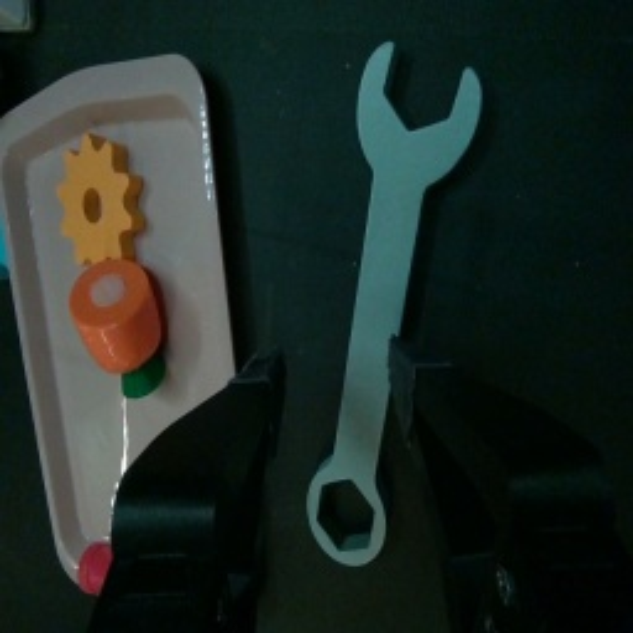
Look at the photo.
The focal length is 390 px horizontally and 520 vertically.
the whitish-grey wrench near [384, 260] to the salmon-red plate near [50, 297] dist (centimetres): 19
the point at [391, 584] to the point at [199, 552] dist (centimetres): 11
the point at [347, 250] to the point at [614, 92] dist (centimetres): 9
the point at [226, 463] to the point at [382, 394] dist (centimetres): 8
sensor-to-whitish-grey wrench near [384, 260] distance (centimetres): 14
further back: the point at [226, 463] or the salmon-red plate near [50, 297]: salmon-red plate near [50, 297]
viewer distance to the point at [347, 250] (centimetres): 15
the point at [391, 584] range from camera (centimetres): 16
